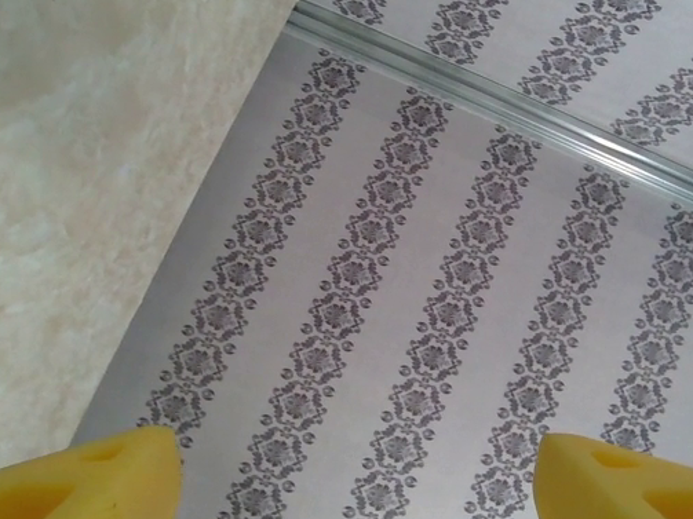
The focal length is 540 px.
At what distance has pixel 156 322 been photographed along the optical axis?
2.179 feet

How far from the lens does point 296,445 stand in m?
0.654

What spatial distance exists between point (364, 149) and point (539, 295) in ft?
0.993

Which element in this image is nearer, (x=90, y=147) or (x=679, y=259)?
(x=90, y=147)

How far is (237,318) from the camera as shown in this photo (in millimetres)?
676

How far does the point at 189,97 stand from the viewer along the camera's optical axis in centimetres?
48.3

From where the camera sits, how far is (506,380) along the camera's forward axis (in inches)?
27.02

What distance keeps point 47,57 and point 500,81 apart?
0.589 meters

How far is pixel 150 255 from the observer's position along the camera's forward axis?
1.842 ft

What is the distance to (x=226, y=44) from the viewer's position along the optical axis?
1.694 ft

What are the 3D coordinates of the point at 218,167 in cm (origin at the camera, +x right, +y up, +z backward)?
(-16.6, 12.0, -70.7)

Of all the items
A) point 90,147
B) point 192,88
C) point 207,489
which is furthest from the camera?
point 207,489

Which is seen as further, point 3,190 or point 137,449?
point 3,190

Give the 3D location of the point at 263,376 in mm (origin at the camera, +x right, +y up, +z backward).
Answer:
(-101, -143, -666)

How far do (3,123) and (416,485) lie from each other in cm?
57.4

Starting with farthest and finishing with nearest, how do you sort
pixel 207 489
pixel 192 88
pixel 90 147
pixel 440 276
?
pixel 440 276, pixel 207 489, pixel 192 88, pixel 90 147

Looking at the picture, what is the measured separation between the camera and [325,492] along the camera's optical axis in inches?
25.44

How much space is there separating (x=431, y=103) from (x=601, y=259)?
0.313m

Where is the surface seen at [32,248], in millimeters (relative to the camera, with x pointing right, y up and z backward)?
(-201, 7, -347)

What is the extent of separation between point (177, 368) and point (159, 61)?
1.258 ft

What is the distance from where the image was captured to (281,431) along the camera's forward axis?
25.78 inches

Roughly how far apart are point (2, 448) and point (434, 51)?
0.650m

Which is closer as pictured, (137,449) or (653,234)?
(137,449)
